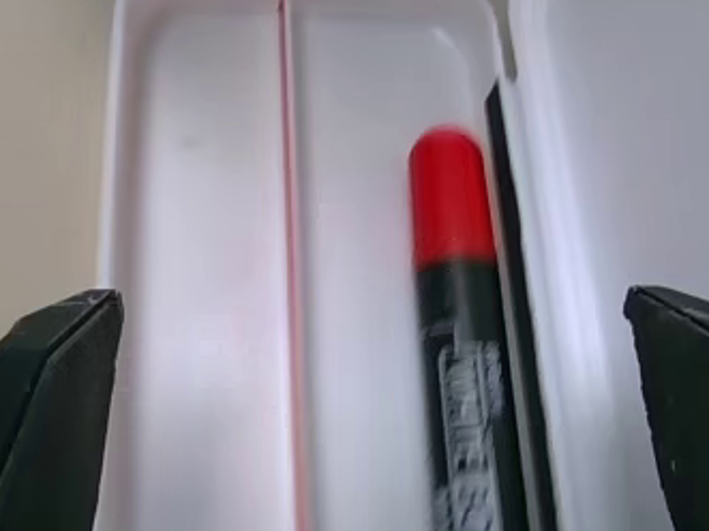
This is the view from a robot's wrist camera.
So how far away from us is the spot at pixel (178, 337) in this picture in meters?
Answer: about 0.165 m
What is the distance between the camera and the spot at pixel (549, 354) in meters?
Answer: about 0.162 m
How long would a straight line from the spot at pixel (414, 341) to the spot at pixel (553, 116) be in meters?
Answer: about 0.055 m
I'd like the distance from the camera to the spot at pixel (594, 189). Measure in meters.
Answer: about 0.163 m
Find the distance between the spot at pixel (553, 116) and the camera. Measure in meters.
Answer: about 0.177 m
